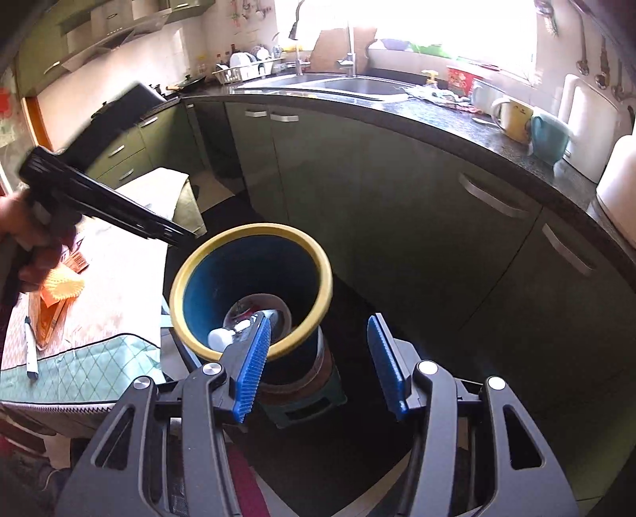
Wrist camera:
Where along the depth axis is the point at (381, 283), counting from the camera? 786 mm
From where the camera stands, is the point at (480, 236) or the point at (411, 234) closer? The point at (480, 236)
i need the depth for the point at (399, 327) 849 mm
